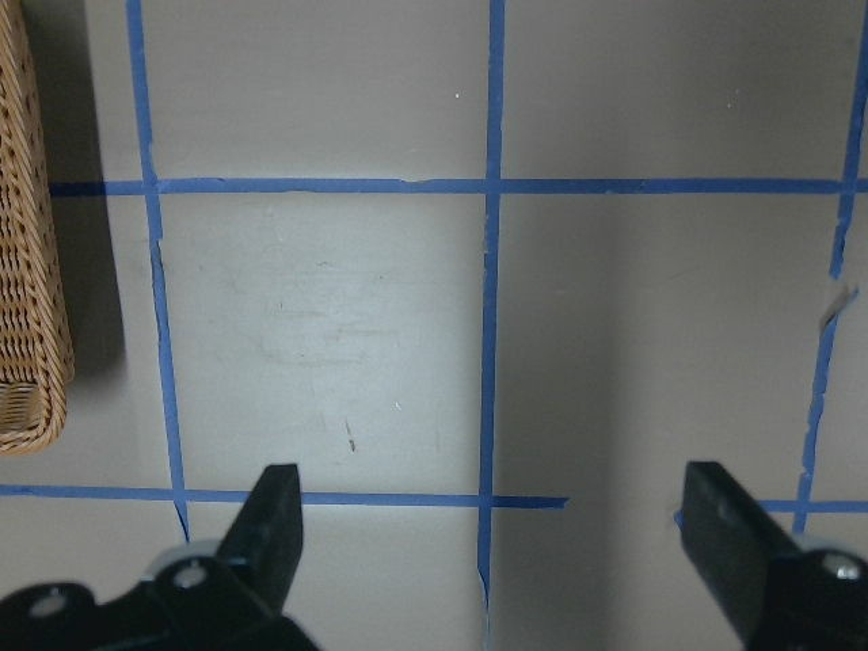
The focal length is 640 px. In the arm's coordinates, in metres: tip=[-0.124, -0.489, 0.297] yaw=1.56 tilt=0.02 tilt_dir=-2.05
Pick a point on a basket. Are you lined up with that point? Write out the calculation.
Basket: at (34, 328)
Where the gripper would land: (477, 294)
Offset right in the picture ≈ -0.285 m
Offset up in the picture ≈ -0.010 m
Picture right, in the arm's axes = (cos(yaw), sin(yaw)) = (cos(1.56), sin(1.56)) = (0.011, 1.000)
Picture up, in the arm's axes = (-sin(yaw), cos(yaw)) = (-1.000, 0.011)
Move = offset right × picture right + offset up × picture up = -0.285 × (0.011, 1.000) + (-0.010) × (-1.000, 0.011) = (0.007, -0.285) m
New position = tip + move = (-0.124, -0.489) + (0.007, -0.285) = (-0.117, -0.774) m
Distance to move = √(0.007² + (-0.285)²) = 0.285 m
Lined up (within 0.02 m)? 0.285 ≥ 0.02, so no
